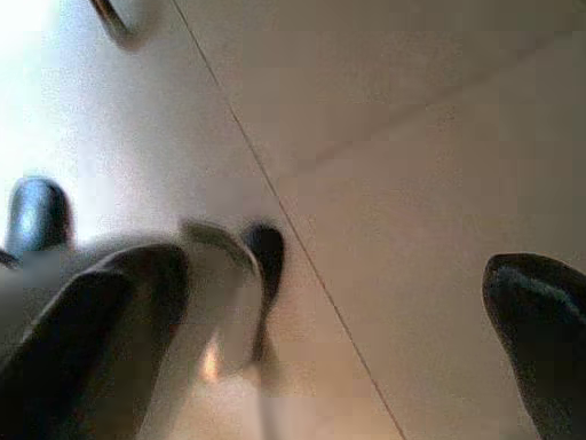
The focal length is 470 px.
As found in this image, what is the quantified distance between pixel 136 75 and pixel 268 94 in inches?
7.03

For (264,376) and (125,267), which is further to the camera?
(264,376)

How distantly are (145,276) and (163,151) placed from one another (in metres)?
0.58

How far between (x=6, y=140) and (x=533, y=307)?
72.2 centimetres

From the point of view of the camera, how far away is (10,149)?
0.65 metres

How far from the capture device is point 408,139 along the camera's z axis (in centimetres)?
62.8

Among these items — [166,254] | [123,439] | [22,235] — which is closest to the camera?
[123,439]

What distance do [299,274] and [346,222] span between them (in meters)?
0.10

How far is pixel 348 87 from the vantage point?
0.63 metres

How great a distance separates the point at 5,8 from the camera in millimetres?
649

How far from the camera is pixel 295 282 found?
636 mm

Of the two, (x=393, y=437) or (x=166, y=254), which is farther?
(x=393, y=437)

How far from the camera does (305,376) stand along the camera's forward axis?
2.090 ft

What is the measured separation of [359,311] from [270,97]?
31.5 cm

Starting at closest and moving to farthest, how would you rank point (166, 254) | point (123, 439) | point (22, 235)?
point (123, 439) → point (166, 254) → point (22, 235)

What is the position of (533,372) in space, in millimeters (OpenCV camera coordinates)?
(44, 28, 82)

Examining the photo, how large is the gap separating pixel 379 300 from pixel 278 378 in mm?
176

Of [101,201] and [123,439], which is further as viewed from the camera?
[101,201]

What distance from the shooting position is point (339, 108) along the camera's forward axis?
0.63 m

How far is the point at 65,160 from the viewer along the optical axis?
2.102 ft

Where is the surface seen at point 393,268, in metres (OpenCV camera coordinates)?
(0.138, 0.067, 0.633)

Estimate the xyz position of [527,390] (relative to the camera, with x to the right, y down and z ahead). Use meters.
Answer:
(0.045, 0.033, 0.086)

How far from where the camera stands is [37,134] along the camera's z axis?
0.64m
